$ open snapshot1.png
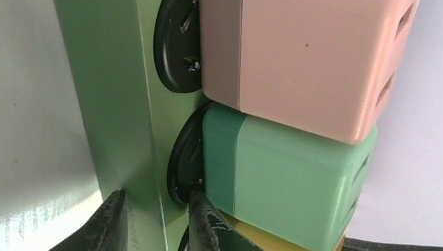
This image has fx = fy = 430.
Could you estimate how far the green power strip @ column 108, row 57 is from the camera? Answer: 0.109 m
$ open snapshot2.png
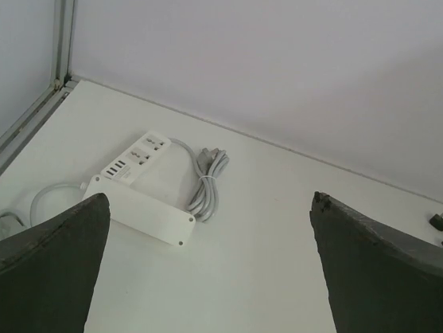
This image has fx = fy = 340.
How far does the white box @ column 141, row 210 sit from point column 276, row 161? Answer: 0.369 m
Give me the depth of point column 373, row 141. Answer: 0.797 m
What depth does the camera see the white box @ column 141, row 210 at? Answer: 0.480 m
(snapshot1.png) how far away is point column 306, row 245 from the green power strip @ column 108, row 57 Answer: 0.081 m
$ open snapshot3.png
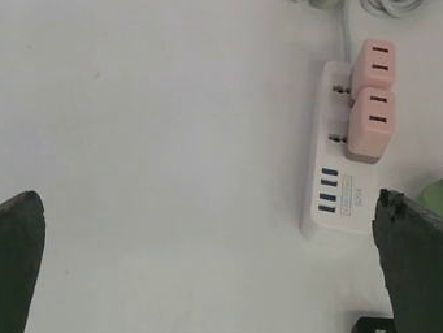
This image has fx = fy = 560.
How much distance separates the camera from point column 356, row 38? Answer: 0.539 m
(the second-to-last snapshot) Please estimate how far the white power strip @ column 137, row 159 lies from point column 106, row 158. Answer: 0.060 m
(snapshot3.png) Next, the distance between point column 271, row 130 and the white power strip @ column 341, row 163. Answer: 0.073 m
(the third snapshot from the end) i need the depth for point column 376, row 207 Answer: 0.747 m
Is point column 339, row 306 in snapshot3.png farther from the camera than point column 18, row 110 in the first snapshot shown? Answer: Yep
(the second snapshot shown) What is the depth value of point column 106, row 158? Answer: 0.578 m
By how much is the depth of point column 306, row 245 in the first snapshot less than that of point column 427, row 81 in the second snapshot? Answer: 0.567 m
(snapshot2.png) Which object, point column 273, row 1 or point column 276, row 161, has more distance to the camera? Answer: Point column 276, row 161
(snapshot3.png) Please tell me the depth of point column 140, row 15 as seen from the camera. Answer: 0.530 m
